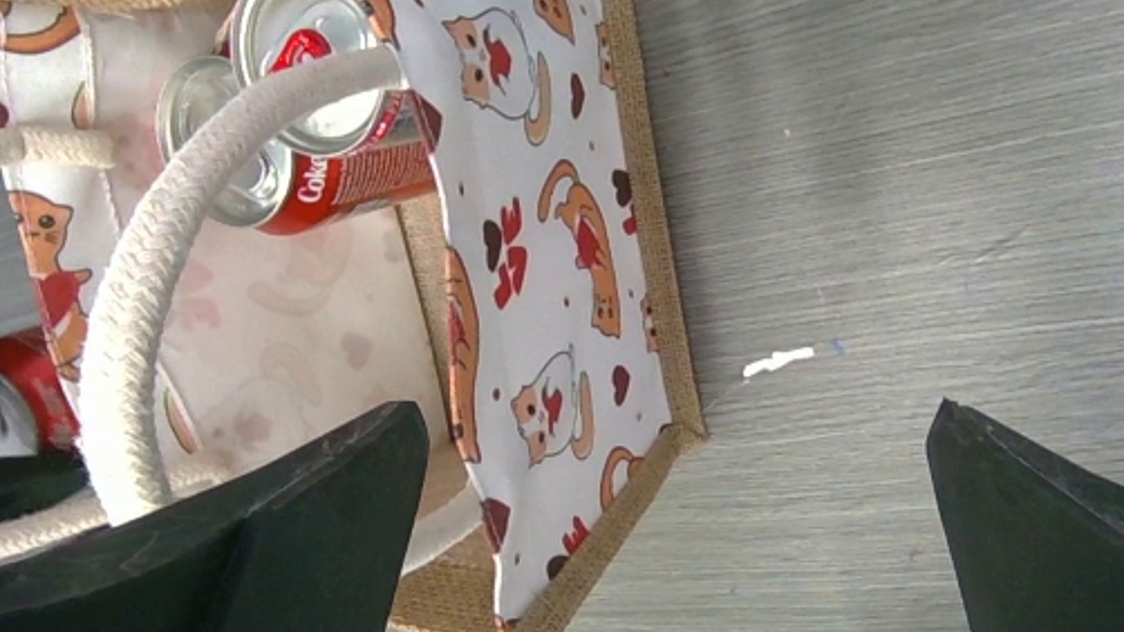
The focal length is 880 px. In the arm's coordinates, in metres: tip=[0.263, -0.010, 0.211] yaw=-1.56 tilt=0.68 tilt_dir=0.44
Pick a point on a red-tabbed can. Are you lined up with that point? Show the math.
Red-tabbed can: at (30, 420)
Spot straight below the gripper: (852, 230)
Error right in the image ≈ -0.303 m
Error up in the image ≈ -0.073 m
Image right, in the arm's axes = (cos(yaw), sin(yaw)) = (cos(-1.56), sin(-1.56)) = (0.011, -1.000)
Image up, in the arm's axes = (-sin(yaw), cos(yaw)) = (1.000, 0.011)
Move = error right · image right + error up · image up = -0.303 · (0.011, -1.000) + (-0.073) · (1.000, 0.011) = (-0.076, 0.302) m
Goal = tip + move = (0.263, -0.010) + (-0.076, 0.302) = (0.187, 0.292) m
Distance to move = √((-0.076)² + 0.302²) = 0.311 m
Lined up (within 0.02 m)? 0.311 ≥ 0.02, so no
